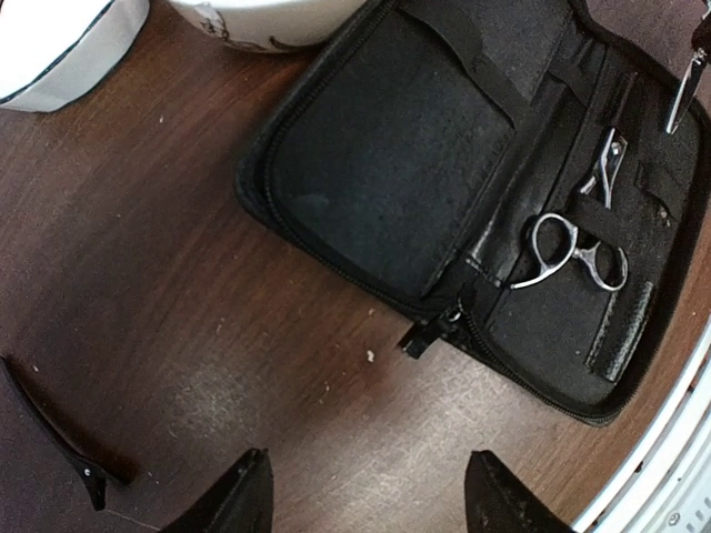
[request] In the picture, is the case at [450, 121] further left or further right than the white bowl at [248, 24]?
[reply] Right.
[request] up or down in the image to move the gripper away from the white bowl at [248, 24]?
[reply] Down.
